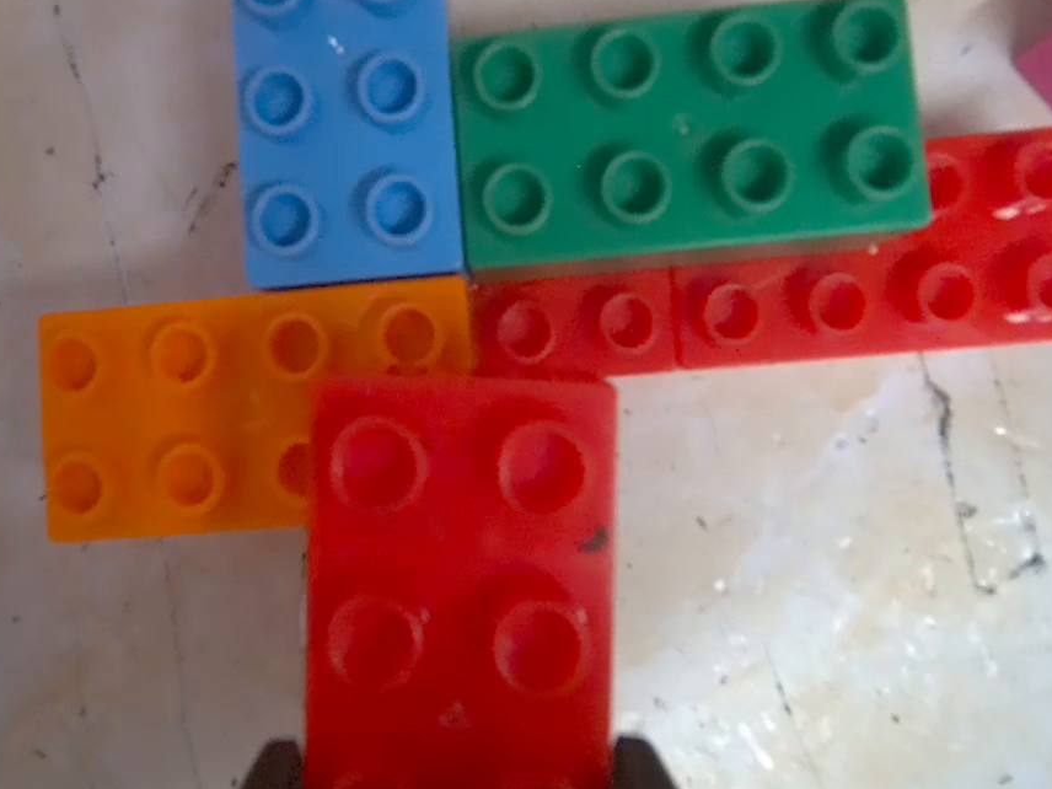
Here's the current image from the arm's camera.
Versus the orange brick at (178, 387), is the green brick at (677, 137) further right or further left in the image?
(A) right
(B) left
(A)
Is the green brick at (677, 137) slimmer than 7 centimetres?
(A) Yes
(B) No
(A)
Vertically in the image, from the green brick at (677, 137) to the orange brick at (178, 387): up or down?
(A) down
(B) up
(A)
